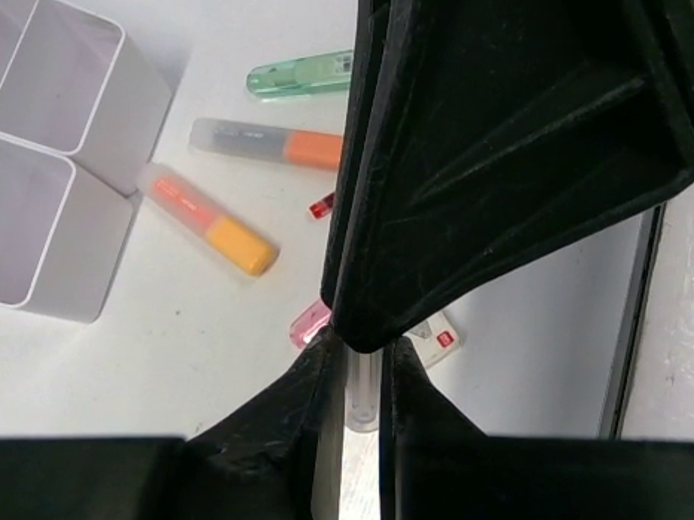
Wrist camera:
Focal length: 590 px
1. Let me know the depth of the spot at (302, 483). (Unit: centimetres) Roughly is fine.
6 cm
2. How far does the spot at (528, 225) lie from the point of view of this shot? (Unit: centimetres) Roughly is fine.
12 cm
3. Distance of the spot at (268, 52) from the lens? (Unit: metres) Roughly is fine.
0.44 m
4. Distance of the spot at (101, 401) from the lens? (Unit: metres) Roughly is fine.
0.39 m
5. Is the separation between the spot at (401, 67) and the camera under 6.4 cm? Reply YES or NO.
NO
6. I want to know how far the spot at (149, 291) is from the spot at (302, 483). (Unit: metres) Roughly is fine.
0.37 m
